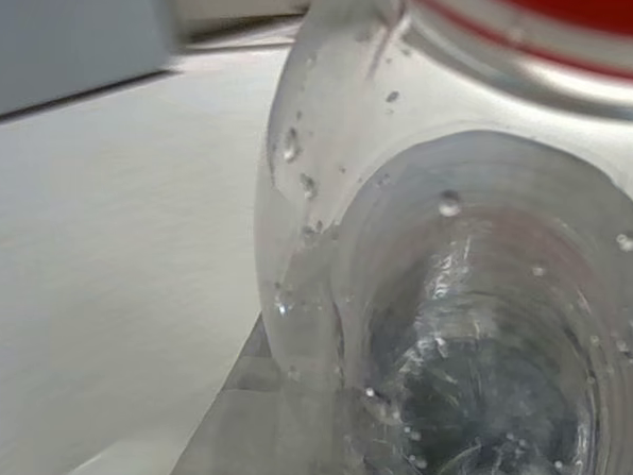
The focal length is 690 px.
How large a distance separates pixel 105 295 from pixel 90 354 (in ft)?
0.144

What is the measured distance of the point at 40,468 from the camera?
0.391 metres

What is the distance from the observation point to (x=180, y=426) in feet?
1.314

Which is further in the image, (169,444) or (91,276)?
(91,276)

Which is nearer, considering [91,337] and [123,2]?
[91,337]

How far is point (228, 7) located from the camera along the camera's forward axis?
193.1 centimetres

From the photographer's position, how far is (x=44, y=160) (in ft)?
1.813

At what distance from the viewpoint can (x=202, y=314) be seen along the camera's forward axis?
0.451m

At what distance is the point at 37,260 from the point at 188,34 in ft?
5.119

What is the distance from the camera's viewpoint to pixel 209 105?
58.7 cm

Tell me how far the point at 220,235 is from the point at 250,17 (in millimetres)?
1601

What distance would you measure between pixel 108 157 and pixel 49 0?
1307 mm

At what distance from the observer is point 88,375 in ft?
1.402

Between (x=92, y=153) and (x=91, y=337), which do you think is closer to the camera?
(x=91, y=337)

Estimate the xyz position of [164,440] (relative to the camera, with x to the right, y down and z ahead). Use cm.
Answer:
(-8.3, 11.3, 39.6)

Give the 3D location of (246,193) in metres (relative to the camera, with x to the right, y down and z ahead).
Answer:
(-0.047, -0.031, 0.519)

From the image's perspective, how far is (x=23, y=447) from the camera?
0.399 metres

